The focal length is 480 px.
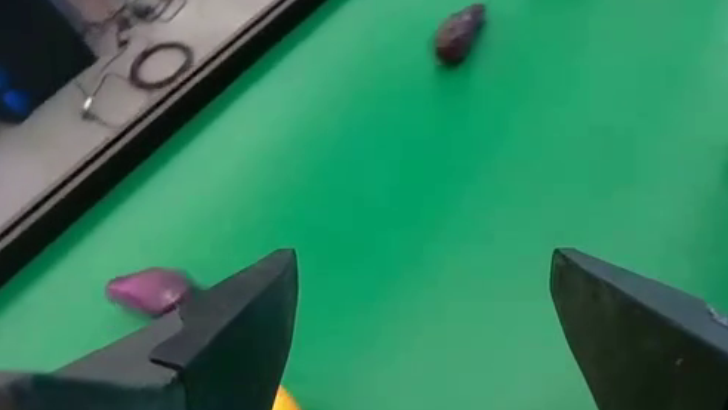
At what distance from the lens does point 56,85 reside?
2.073m

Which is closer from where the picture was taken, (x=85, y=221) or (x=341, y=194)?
(x=341, y=194)

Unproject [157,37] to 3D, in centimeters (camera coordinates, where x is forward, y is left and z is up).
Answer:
(213.4, 91.5, 74.2)

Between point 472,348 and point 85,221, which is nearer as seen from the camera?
point 472,348

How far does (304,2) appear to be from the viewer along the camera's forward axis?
37.1 centimetres

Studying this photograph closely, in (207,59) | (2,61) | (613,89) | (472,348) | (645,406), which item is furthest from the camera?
(2,61)

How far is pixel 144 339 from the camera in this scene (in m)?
0.067

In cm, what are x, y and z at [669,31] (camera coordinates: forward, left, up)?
(27.5, -18.2, 10.3)

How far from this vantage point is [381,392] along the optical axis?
200 millimetres

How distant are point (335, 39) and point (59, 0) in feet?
7.383

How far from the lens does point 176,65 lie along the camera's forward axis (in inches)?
77.22

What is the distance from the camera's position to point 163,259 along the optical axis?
0.882ft

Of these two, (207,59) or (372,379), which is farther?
(207,59)

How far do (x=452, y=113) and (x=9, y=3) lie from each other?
7.303 ft

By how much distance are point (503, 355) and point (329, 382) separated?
0.244 ft

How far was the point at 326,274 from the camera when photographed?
0.239 m

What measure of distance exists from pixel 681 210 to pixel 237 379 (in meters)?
0.214

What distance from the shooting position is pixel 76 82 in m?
2.083

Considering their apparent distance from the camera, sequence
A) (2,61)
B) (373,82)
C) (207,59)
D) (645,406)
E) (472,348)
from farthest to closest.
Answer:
(2,61) → (207,59) → (373,82) → (472,348) → (645,406)

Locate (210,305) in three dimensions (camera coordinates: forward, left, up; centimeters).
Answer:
(7.7, 2.4, -1.6)

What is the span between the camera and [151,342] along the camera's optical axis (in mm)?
66

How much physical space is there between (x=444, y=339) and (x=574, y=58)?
189mm

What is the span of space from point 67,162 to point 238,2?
39.13 inches
